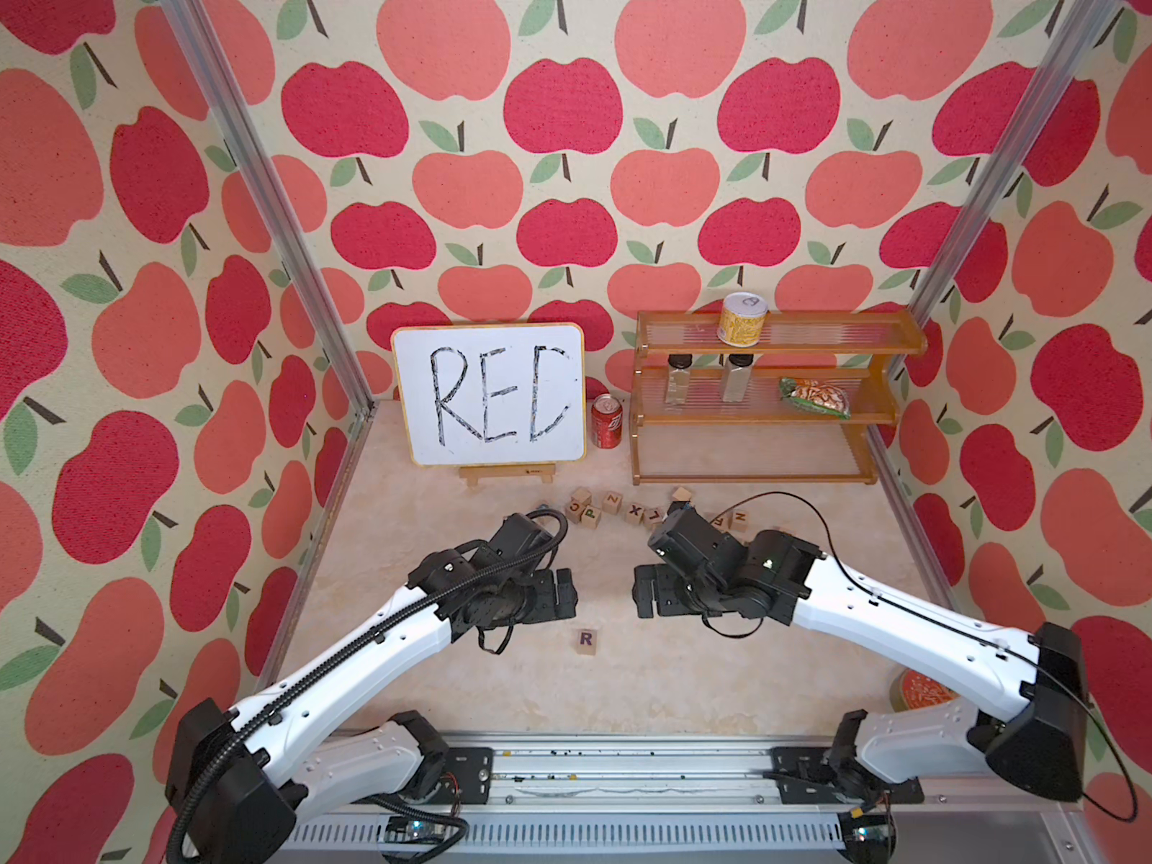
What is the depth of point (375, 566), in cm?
96.5
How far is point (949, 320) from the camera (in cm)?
99.2
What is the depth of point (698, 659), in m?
0.86
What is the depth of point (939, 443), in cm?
99.5
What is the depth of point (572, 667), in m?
0.86
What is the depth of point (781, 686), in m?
0.84
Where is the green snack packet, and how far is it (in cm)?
(827, 398), 95.2 cm
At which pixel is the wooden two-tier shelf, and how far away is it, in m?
(802, 405), 0.965 m
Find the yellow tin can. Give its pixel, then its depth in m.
(739, 327), 0.883 m
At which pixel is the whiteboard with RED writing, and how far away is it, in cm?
(479, 394), 99.2 cm
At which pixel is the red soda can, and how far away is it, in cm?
(607, 412), 107.0 cm
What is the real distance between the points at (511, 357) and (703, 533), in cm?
54.1
